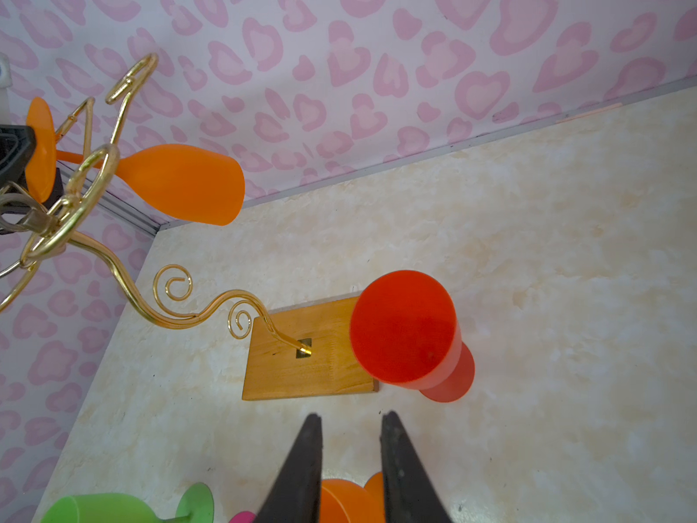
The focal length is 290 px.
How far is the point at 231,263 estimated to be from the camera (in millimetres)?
616

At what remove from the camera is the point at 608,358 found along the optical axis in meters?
0.287

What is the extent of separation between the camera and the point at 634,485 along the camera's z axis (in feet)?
0.804

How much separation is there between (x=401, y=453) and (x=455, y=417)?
29.3 centimetres

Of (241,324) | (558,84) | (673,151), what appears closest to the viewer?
(673,151)

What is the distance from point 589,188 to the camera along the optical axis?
36.2cm

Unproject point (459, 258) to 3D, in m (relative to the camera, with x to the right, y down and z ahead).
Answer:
(0.151, -0.003, 0.398)

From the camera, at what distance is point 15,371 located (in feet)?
2.019

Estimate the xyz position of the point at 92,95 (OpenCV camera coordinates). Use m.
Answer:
(-0.456, -0.277, 0.521)

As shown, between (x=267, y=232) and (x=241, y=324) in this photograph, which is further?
(x=267, y=232)

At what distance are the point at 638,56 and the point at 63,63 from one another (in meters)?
0.837

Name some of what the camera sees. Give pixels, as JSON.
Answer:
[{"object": "orange wine glass", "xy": [186, 184]}]

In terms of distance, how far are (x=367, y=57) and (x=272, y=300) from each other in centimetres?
38.4

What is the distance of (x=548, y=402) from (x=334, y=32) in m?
0.481

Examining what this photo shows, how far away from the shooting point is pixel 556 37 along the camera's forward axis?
36.4 cm

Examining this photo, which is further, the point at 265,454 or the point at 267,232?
the point at 267,232

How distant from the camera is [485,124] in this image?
476mm

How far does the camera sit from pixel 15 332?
623 millimetres
